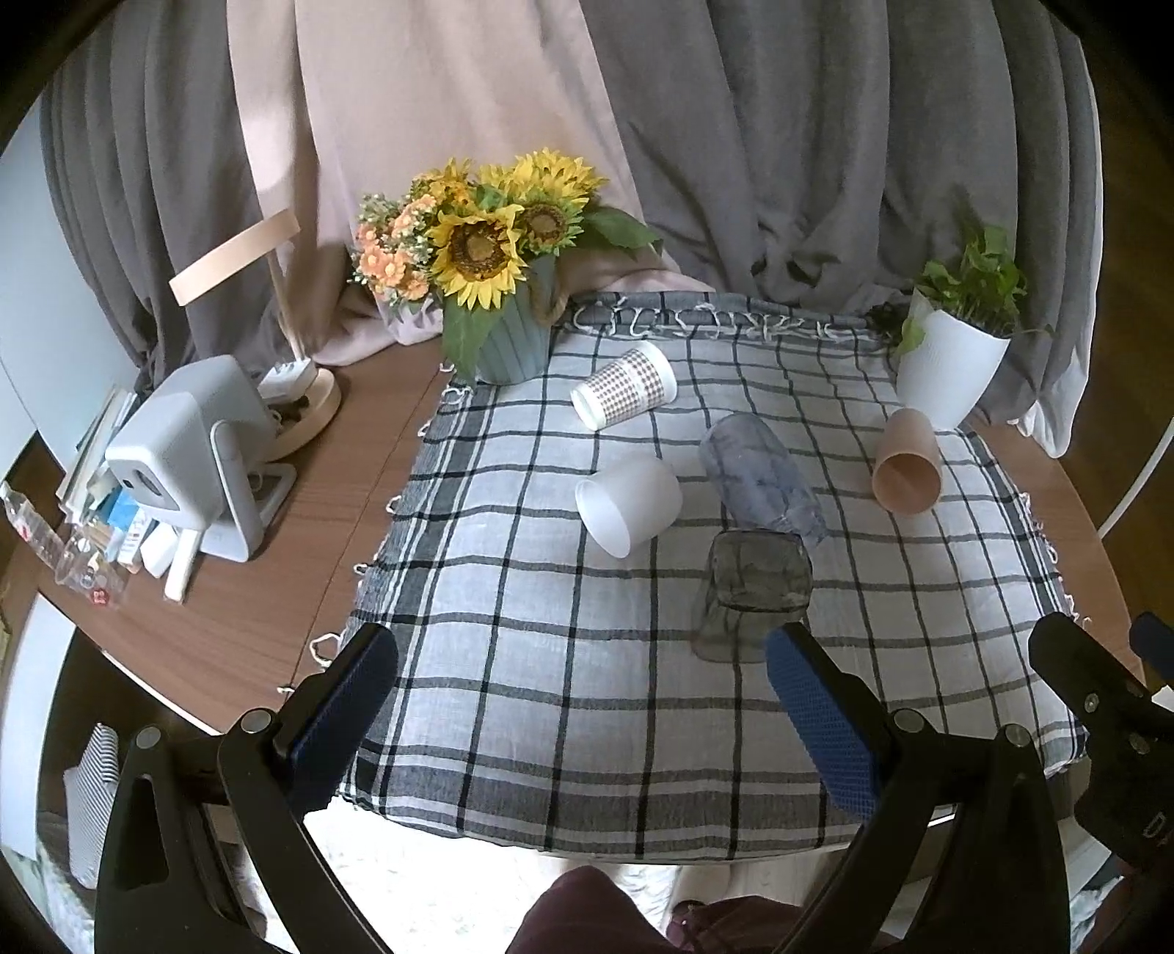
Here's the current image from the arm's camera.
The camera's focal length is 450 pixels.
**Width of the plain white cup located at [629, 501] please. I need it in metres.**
0.082 metres

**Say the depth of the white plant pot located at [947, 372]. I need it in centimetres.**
38.1 centimetres

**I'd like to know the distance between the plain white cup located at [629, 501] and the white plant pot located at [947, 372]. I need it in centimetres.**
42.2 centimetres

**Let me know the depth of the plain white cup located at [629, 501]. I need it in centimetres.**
32.5 centimetres

